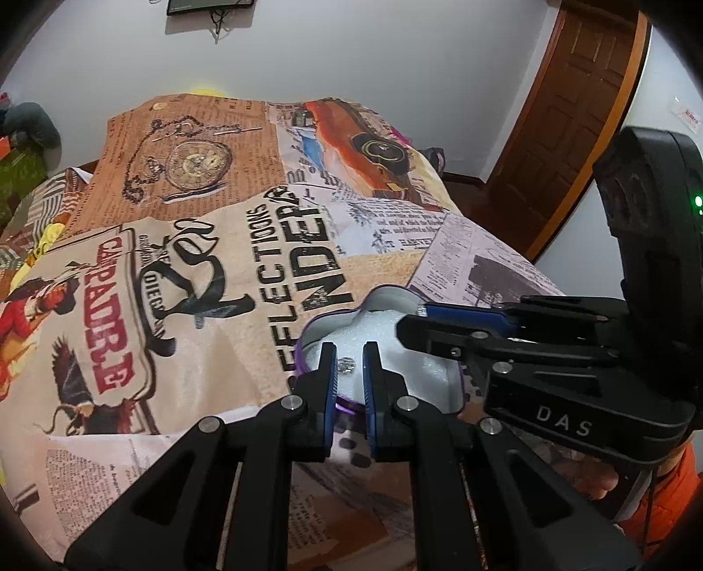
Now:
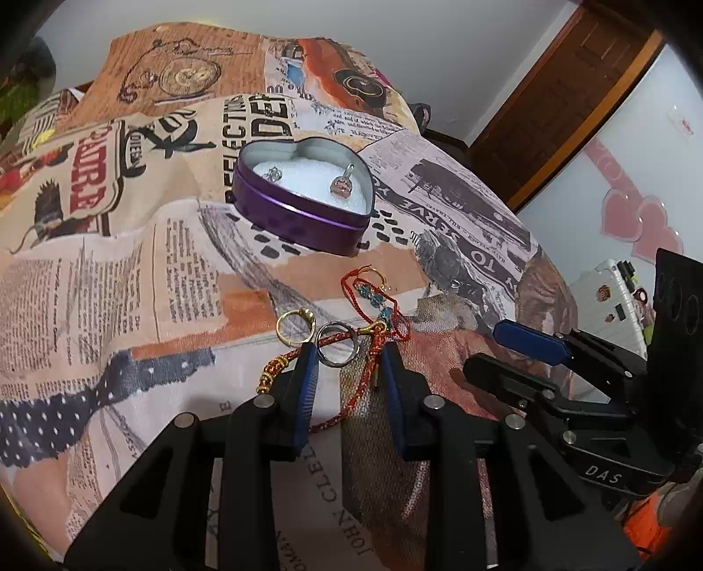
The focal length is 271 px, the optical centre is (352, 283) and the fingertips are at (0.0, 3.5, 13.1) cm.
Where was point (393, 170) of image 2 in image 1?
[453, 286]
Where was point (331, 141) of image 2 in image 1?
[393, 288]
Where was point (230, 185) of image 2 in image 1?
[289, 368]
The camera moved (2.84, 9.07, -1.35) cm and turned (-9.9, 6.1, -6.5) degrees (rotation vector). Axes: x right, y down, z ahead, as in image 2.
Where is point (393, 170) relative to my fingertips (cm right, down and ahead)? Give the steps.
Match in image 1: (453, 286)
Lens distortion: too large to triangulate
Depth by eye ~ 27.1 cm
Right of the camera ~ 4.5 cm
Down from the camera ~ -12.2 cm
Offset = (right, down, depth) - fingertips = (4.5, -12.2, 27.1) - (0.0, 3.5, 13.1) = (4.5, -15.7, 14.0) cm
Is that point where the fingertips would close? no
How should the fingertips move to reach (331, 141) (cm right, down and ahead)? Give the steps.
Match in image 1: (393, 288)
Lens distortion: too large to triangulate
Depth by eye ~ 20.1 cm
Right of the camera ~ -1.7 cm
Down from the camera ~ -11.7 cm
Offset = (right, down, depth) - fingertips = (-1.7, -11.7, 20.1) - (0.0, 3.5, 13.1) = (-1.7, -15.2, 7.0) cm
Is that point where the fingertips would close? no
